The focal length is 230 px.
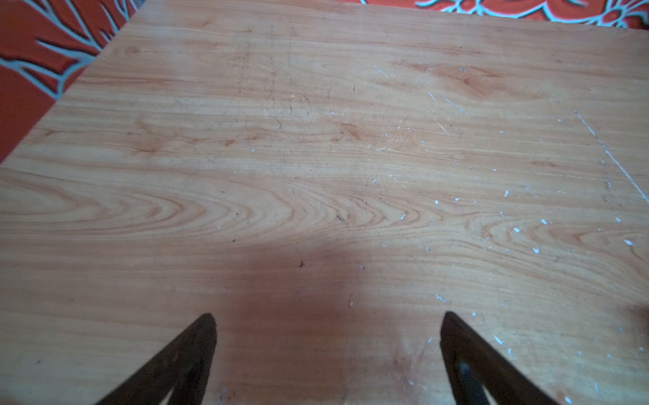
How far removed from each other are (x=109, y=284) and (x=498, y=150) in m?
0.331

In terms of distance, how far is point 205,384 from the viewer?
0.295 ft

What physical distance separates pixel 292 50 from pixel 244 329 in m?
0.286

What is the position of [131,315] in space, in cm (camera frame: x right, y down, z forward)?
(-12.3, 7.0, 14.2)

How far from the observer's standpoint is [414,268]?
16.3cm

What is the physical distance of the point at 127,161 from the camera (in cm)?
19.5

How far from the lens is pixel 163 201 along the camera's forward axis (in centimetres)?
17.9

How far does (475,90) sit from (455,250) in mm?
192

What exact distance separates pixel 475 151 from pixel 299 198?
17.1cm

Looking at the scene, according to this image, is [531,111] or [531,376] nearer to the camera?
[531,376]

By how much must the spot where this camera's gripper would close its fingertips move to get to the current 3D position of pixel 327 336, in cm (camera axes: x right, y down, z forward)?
(-0.1, 3.2, 4.6)

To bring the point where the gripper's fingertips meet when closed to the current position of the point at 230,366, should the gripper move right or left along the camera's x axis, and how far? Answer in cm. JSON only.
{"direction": "left", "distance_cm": 5.7}

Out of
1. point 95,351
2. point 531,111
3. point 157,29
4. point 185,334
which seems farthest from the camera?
point 157,29

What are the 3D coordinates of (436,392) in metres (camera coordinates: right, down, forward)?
(0.062, 0.106, 0.130)

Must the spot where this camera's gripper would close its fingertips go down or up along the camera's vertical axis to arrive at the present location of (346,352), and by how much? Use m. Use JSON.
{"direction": "down", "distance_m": 0.039}

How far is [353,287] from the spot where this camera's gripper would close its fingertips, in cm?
6.3

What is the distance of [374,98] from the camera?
0.246m

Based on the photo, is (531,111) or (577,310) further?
(531,111)

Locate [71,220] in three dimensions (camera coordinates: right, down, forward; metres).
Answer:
(-0.192, 0.017, 0.169)

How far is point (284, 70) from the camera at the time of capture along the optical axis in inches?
10.34

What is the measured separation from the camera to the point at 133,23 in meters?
0.297

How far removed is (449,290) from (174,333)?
0.179m

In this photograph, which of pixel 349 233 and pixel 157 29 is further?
pixel 157 29

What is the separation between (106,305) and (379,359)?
174 millimetres

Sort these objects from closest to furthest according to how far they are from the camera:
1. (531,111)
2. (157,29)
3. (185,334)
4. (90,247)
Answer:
(185,334)
(90,247)
(531,111)
(157,29)

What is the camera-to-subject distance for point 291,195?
0.186 meters

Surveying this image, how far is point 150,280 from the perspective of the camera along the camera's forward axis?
152 mm
